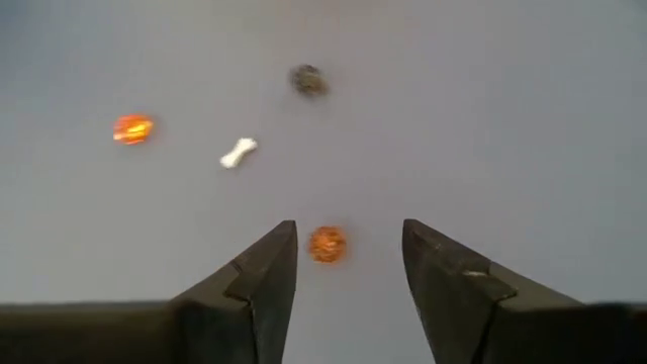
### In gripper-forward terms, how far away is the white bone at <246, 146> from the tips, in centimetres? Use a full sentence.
The approach depth from the fingertips to the white bone at <246, 146> is about 13.1 centimetres.

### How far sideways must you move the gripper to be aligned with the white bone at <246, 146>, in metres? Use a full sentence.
The horizontal offset in the image from the tool tip to the white bone at <246, 146> is 0.065 metres left.

